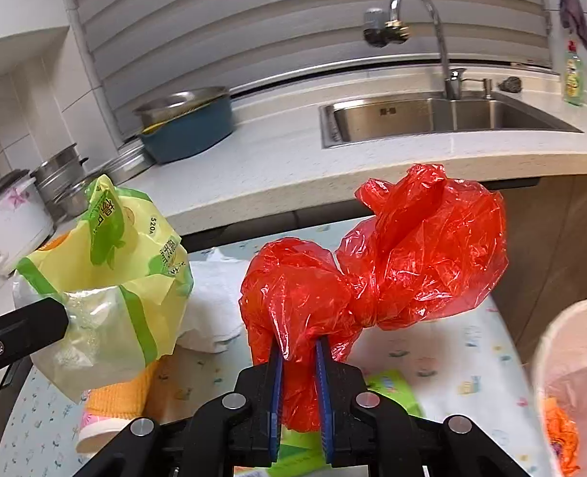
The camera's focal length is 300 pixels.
Q: Which is at a greater distance from the camera, pixel 124,164 or pixel 465,234? Use a full sentence.
A: Of pixel 124,164 and pixel 465,234, the more distant from the viewpoint is pixel 124,164.
Q: Of pixel 437,326 and pixel 46,260, which lies nearer to the camera? Use a full sentence.
A: Looking at pixel 437,326 and pixel 46,260, the camera sits closer to pixel 46,260.
Q: Let me know the depth of pixel 527,160. [centimetres] Use a full sentence.
A: Pixel 527,160 is at a depth of 33.5 centimeters.
